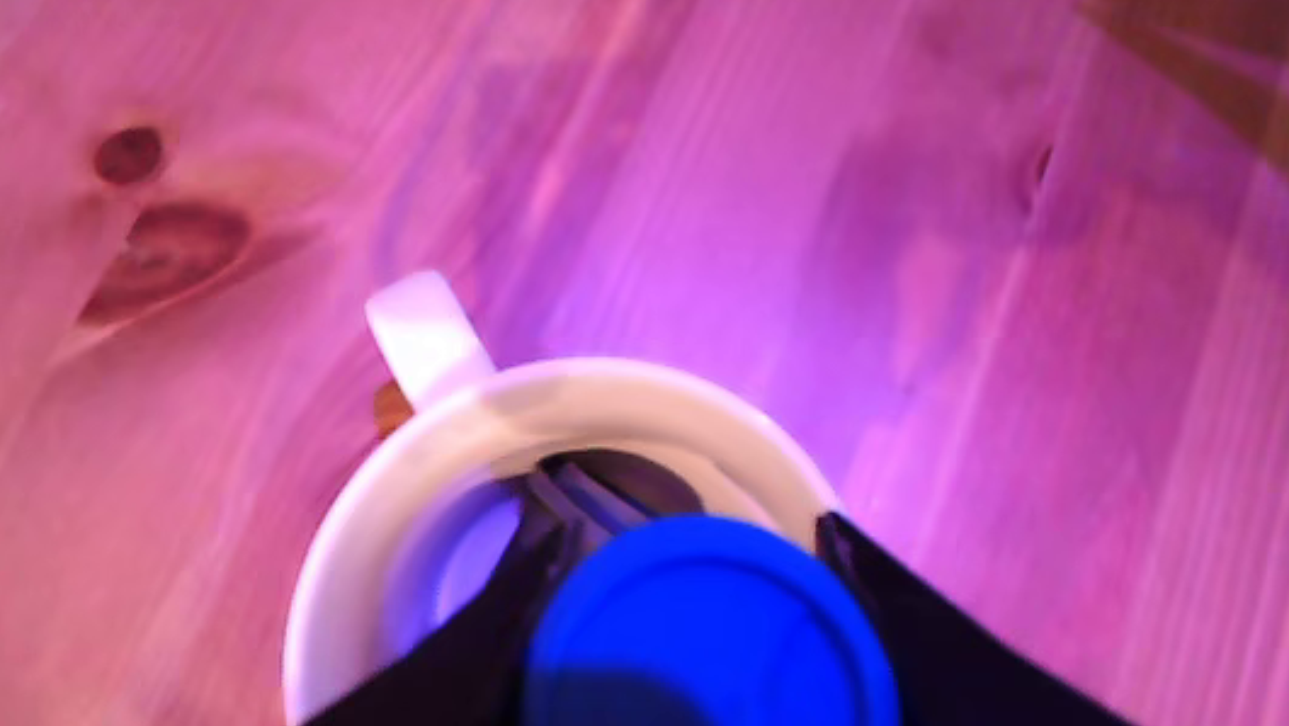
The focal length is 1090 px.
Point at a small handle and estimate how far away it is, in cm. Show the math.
Pixel: (421, 329)
Opposite edges: (385, 358), (465, 318)
Size in pixels = √((465 - 385)² + (358 - 318)²) = 89 px
Actual size ≈ 1.4 cm
Distance from the camera = focal length · actual size / size in pixels = 1090 · 1.4 / 89 = 17.1 cm
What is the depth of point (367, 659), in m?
0.175
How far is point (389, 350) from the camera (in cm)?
17.2
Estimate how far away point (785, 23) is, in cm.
26.8
